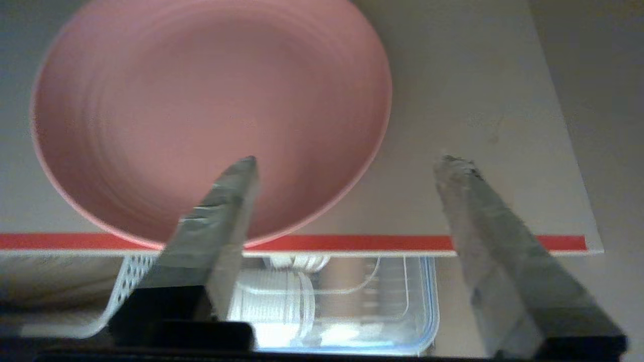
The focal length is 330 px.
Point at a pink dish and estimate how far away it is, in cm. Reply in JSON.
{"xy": [201, 110], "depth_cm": 21.5}
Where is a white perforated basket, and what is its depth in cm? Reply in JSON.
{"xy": [121, 281], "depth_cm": 39.1}
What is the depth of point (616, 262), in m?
0.173
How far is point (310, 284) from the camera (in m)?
0.386
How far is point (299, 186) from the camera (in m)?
0.191
